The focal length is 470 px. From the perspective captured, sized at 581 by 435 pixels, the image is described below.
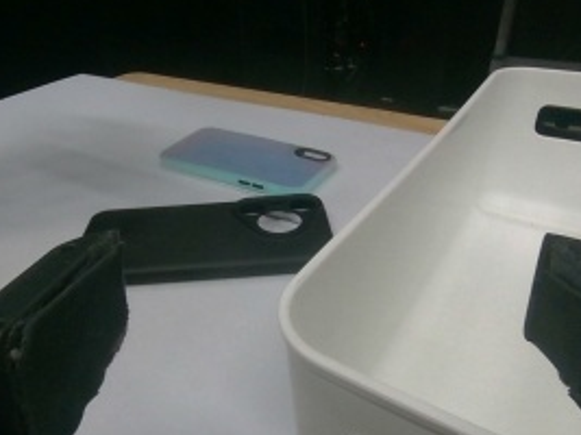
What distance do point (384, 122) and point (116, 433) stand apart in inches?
17.17

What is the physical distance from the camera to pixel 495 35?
67.90 inches

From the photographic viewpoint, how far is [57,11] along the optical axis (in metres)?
1.259

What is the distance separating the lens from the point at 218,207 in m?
0.331

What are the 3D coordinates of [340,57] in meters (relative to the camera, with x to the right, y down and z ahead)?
(0.198, -0.639, 1.913)

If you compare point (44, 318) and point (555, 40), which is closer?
point (44, 318)

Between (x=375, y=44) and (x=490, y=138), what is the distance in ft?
6.305

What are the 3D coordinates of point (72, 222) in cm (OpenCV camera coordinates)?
(-15.9, 0.4, 34.0)

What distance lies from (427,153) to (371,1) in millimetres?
2011

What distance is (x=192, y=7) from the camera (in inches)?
61.34

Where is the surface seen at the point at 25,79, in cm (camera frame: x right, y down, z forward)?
(-68.7, -35.7, 120.7)

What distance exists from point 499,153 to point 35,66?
1.266m

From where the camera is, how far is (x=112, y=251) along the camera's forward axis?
0.285 feet

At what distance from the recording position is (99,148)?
1.479 feet

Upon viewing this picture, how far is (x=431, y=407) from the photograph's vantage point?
9.7 cm

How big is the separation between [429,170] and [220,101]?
39.5 cm

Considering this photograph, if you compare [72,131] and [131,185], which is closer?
[131,185]

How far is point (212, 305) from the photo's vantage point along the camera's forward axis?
0.262 metres

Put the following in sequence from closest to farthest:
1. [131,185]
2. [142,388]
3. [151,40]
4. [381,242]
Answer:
[381,242], [142,388], [131,185], [151,40]

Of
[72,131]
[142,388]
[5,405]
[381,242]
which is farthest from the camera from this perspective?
[72,131]

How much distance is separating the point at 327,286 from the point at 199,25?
63.54 inches

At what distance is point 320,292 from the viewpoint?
0.471 feet

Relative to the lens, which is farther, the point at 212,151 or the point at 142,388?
the point at 212,151
